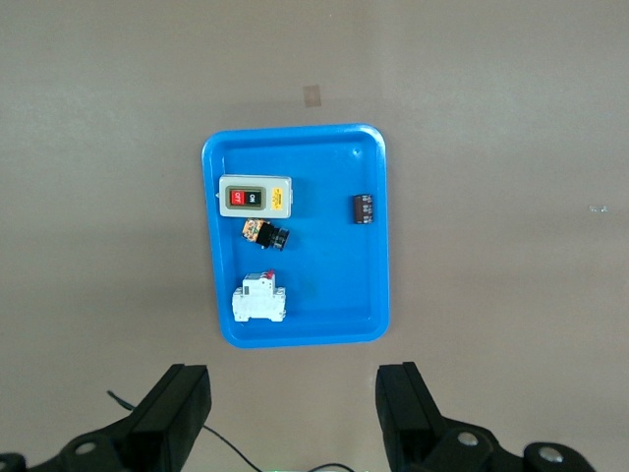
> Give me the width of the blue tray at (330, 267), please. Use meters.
0.263 meters
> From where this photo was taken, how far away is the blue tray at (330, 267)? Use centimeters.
60.9 centimeters
